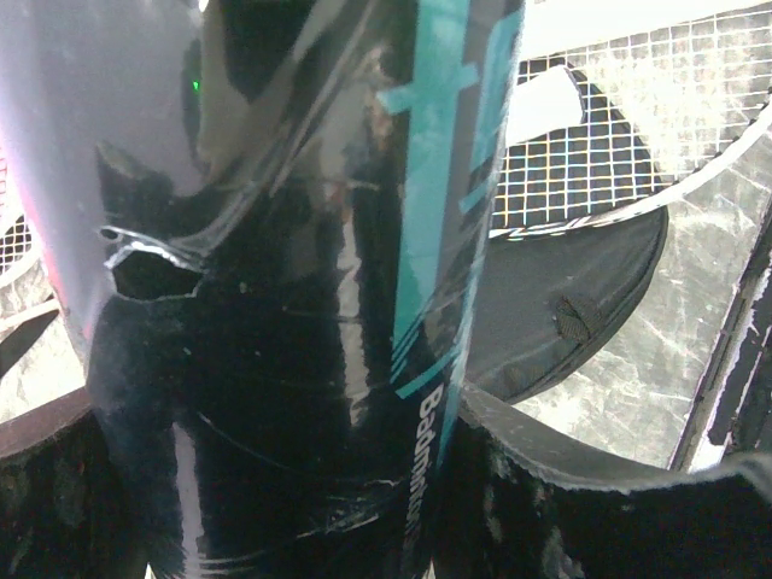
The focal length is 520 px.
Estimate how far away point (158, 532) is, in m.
0.086
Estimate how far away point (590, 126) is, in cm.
27.1
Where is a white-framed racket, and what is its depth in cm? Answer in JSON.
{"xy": [682, 81], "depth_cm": 27.1}
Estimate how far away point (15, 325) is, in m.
0.401
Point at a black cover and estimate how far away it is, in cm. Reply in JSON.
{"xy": [565, 282], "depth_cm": 25.8}
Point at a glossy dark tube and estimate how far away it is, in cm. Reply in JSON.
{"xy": [252, 145], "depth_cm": 5.1}
